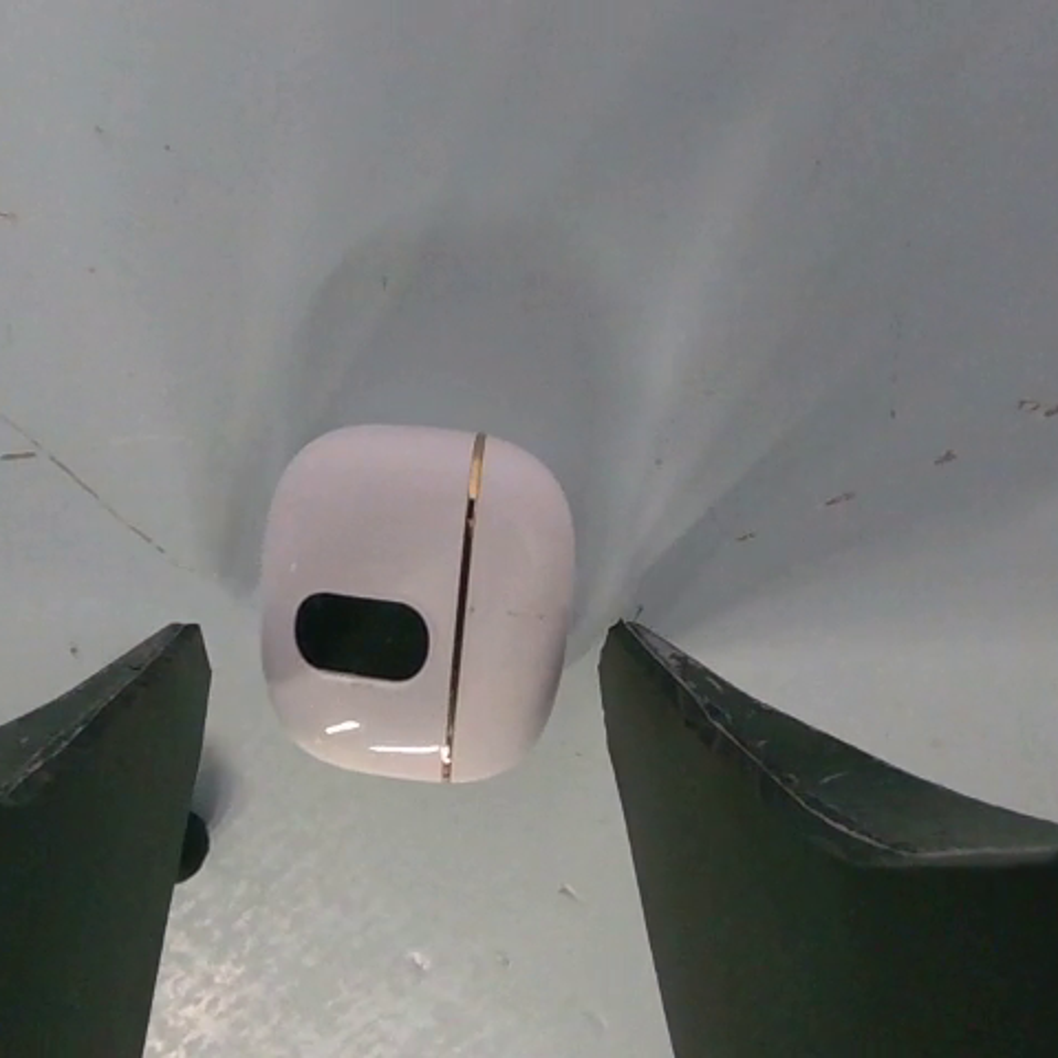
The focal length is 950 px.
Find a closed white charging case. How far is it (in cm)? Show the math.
Pixel: (417, 600)
Edge pixels: (399, 778), (430, 429)
Size in the image = sqrt((430 - 399)**2 + (778 - 429)**2) = 350 px
True size ~ 5.0 cm
Distance from the camera = focal length * true size / size in the image = 950 * 5.0 / 350 = 13.6 cm
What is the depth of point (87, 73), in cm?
13.3
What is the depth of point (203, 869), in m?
0.177
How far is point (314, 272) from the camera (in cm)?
13.9
